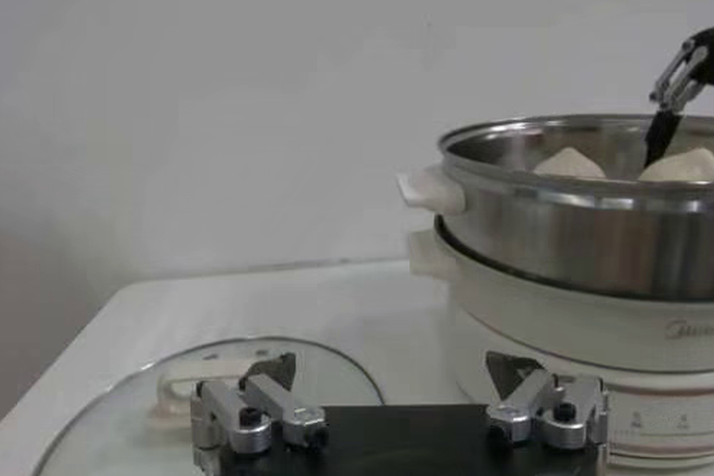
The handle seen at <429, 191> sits 361 mm from the camera.
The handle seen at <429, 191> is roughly 42 mm across.
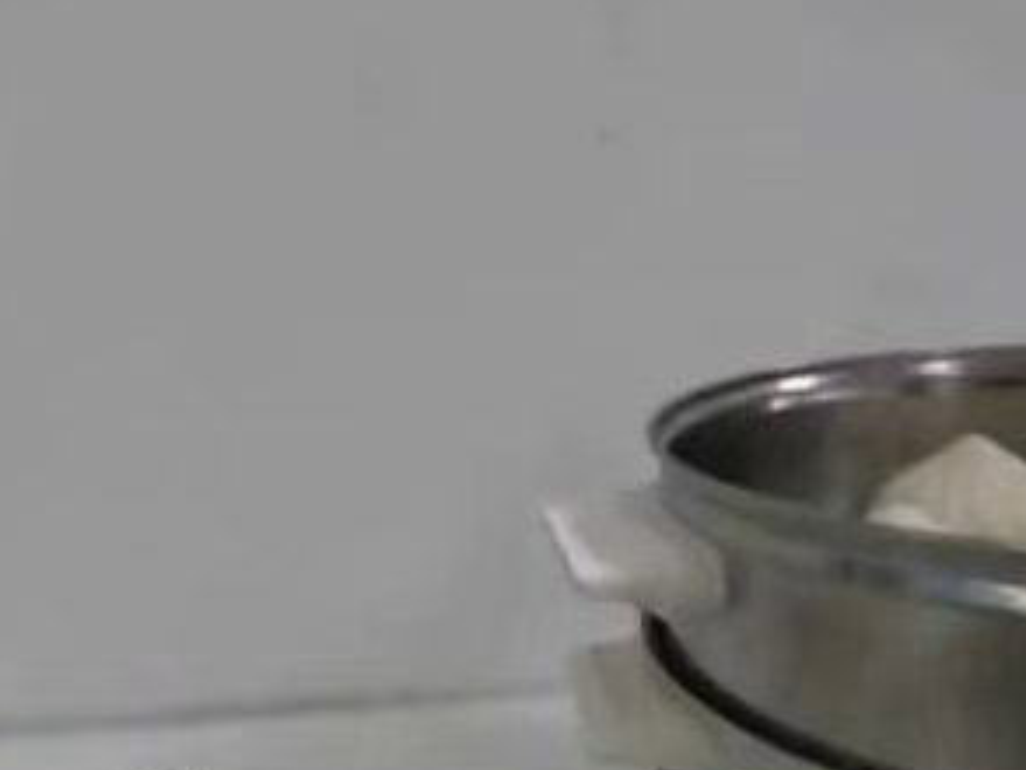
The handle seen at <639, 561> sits 354 mm from the camera.
